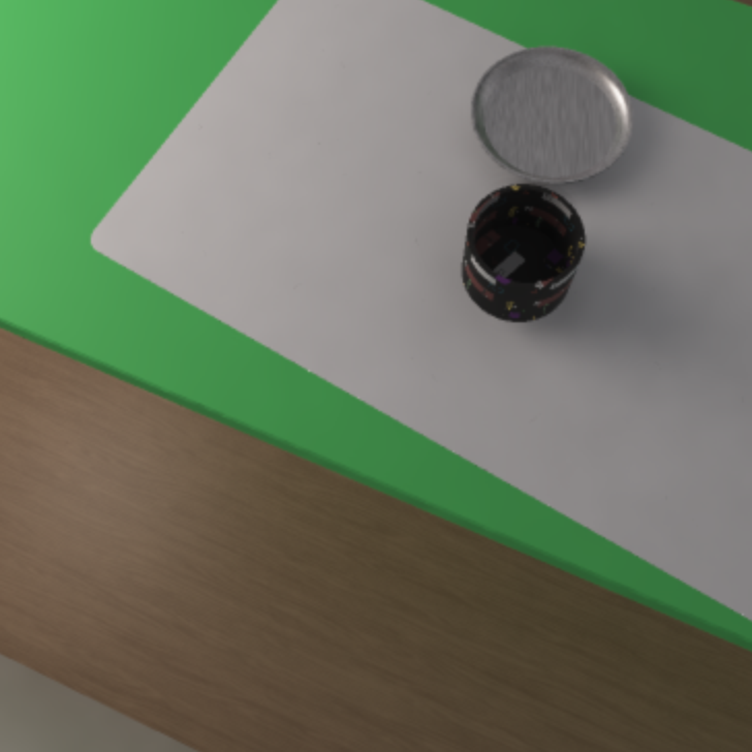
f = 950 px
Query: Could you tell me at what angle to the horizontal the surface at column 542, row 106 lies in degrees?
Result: 0
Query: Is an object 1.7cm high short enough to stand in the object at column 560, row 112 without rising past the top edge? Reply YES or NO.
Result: NO.
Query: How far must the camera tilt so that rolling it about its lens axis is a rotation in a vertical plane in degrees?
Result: 71
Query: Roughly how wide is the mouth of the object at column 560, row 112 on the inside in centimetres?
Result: 13.5
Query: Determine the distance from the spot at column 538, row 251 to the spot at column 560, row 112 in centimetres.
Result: 13.8
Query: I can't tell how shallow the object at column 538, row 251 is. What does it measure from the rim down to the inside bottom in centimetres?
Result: 5.8
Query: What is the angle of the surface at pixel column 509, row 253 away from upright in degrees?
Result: 90
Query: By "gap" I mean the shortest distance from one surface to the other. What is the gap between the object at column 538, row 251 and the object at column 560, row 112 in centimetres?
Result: 3.4
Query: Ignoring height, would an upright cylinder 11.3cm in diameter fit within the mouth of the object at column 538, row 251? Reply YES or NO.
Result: NO.
